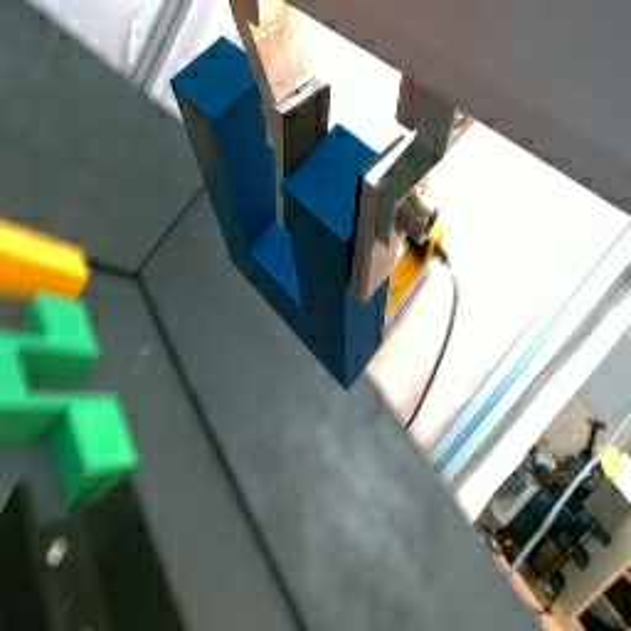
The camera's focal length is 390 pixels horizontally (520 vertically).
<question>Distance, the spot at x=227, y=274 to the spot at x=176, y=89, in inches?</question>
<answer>16 inches or so.</answer>
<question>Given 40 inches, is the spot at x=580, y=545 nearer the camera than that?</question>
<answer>No</answer>
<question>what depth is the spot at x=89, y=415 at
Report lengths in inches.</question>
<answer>13 inches or so.</answer>
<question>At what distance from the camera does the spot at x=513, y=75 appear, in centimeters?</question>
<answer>Depth: 6 centimeters.</answer>
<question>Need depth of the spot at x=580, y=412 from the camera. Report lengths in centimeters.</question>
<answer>Estimated at 219 centimeters.</answer>
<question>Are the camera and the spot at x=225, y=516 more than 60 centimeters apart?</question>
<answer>No</answer>
